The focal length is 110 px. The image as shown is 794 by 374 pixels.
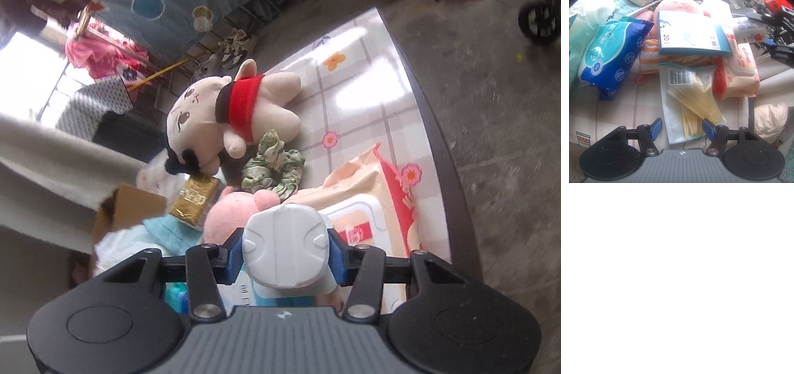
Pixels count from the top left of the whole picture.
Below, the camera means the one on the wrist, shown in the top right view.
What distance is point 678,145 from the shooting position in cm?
22.6

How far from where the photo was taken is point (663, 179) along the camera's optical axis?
39 mm

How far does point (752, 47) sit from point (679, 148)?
56.92 inches

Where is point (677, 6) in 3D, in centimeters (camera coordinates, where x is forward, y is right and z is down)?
(17.2, -1.1, -20.2)

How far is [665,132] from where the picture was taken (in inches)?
8.66

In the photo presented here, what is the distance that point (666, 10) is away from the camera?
6.99 inches

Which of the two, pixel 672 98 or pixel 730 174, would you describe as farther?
pixel 672 98

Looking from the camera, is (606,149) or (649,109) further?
(649,109)

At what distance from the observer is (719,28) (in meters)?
0.187

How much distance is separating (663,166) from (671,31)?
18.2 centimetres

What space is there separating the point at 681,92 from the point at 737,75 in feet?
0.478

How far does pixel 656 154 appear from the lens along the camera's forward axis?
0.192ft

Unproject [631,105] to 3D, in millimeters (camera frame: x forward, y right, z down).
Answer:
(206, -109, 19)

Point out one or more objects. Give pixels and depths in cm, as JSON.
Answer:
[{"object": "worktop", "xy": [615, 112], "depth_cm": 19.1}, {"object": "white tissue pack", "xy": [750, 31], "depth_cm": 15.0}, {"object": "flat blue-and-white box", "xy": [692, 35], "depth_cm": 16.4}]

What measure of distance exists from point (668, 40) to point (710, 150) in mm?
158

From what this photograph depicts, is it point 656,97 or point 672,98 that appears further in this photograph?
point 656,97

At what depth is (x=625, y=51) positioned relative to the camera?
14.0 centimetres

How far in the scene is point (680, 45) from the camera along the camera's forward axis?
0.508 feet
